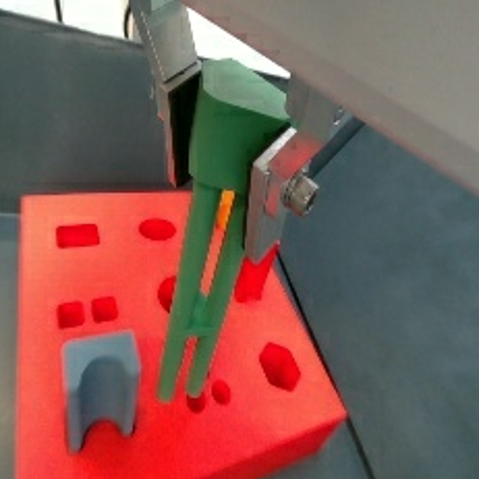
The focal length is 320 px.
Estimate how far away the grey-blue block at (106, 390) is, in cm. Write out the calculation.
Actual size ≈ 3.8 cm
Endpoints: (67, 393), (137, 389)
Size in the image = √((137 − 67)² + (393 − 389)²) = 70 px
Depth = focal length × actual size / size in the image = 320 × 3.8 / 70 = 17.4 cm
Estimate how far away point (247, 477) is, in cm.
24.6
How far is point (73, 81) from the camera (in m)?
0.330
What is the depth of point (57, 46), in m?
0.314
